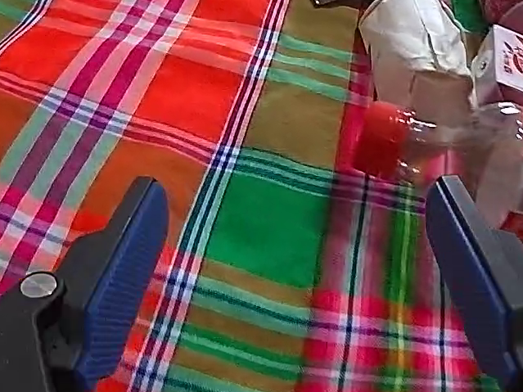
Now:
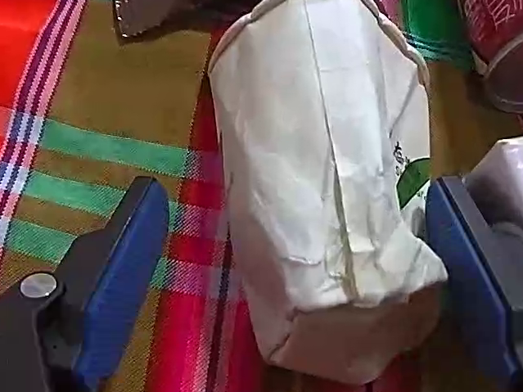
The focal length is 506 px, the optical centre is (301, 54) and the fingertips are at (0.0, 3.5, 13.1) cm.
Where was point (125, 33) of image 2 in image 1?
[317, 2]
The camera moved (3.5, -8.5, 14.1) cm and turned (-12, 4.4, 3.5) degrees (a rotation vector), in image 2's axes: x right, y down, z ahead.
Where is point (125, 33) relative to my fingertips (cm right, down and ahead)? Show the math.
Match in image 1: (317, 2)
Lens distortion: small
Without the rotation = (317, 2) rotated by (12, -4.4, -3.5) degrees = (271, -109)
Disparity in x = 271 − 125 = 146 px
Pixels from centre = 271 − 301 = -30 px
Depth = (focal length × move right − pixels from centre × move ahead) / disparity = (506 × 3.5 − (-30) × 14.1) / 146 = (1771 − (-423)) / 146 = 2194 / 146 = 15.0 cm
Right of the camera ≈ -5.4 cm
Down from the camera ≈ -0.7 cm
From the fingertips = (right, down, depth) − fingertips = (-5.4, -0.7, 15.0) − (0.0, 3.5, 13.1) = (-5.4, -4.2, 1.9) cm
Is that point where the fingertips would close? no
